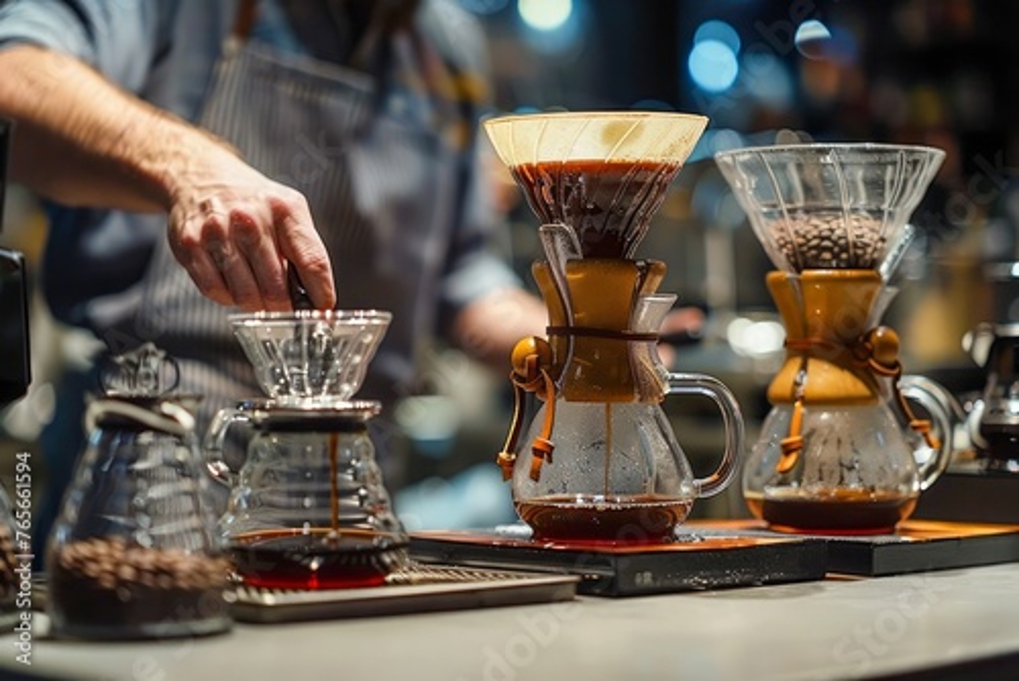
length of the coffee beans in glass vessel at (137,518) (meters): 0.16
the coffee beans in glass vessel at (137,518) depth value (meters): 1.48
